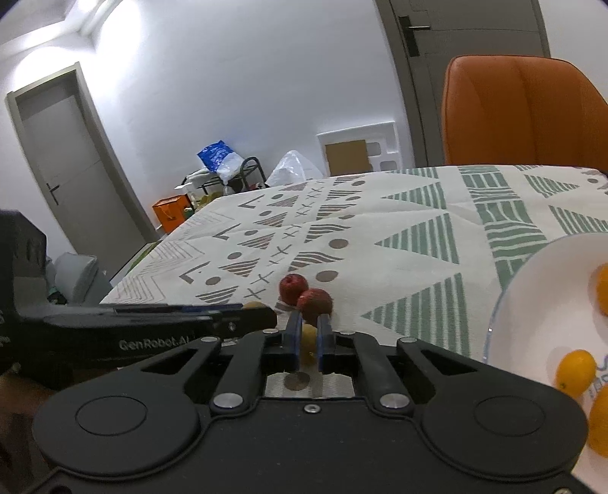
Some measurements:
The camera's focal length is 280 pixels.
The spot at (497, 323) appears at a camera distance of 12 centimeters.
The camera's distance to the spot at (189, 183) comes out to 191 centimeters.
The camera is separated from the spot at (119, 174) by 215 centimeters.
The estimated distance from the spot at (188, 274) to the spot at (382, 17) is 151 centimeters.
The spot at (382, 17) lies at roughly 105 centimeters from the camera.
